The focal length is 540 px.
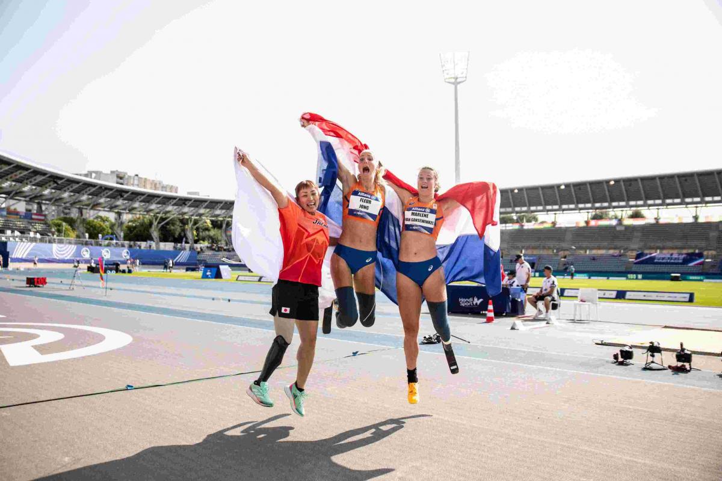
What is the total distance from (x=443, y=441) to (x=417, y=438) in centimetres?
22

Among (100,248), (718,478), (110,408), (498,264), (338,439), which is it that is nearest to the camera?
(718,478)

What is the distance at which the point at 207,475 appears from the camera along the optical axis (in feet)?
11.6

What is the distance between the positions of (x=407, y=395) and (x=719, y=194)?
65.5 metres

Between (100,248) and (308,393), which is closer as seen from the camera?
(308,393)

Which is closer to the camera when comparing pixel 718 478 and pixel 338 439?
pixel 718 478

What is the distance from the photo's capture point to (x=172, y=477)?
11.4ft

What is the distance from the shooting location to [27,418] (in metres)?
4.75

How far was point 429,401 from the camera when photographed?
555cm

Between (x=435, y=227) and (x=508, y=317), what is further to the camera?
(x=508, y=317)

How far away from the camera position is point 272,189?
498cm

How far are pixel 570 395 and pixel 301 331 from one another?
311cm

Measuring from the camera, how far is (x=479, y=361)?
8039 mm

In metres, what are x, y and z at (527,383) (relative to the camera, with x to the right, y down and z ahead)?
(1.99, 1.71, 6.43)

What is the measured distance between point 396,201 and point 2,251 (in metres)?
53.5

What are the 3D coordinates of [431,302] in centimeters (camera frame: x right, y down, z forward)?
(70, 62, 534)

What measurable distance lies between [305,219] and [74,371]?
13.3ft

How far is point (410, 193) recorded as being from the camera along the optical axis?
18.4 feet

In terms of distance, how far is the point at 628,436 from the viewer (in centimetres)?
443

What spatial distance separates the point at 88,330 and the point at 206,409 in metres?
7.05

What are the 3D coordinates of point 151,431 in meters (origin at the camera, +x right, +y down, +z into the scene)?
(-1.72, 1.57, 4.43)

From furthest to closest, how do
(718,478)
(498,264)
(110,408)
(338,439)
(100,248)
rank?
1. (100,248)
2. (498,264)
3. (110,408)
4. (338,439)
5. (718,478)

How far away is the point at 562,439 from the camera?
4.32 metres
